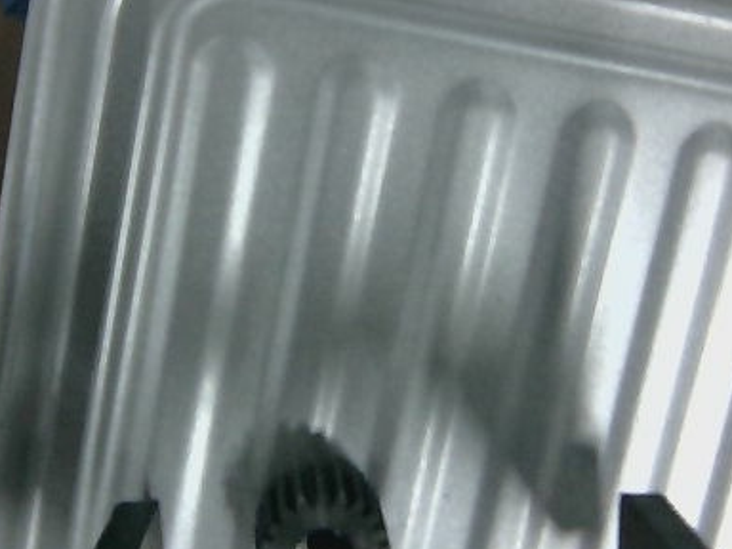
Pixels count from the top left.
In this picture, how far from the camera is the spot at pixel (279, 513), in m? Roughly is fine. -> 0.14 m
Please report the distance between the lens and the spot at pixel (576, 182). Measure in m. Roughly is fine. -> 0.15 m
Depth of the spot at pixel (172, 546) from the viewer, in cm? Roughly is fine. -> 15 cm
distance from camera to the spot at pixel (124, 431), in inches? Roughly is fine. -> 6 in
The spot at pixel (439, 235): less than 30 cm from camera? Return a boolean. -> true
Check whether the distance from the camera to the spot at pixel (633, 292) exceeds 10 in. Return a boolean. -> false
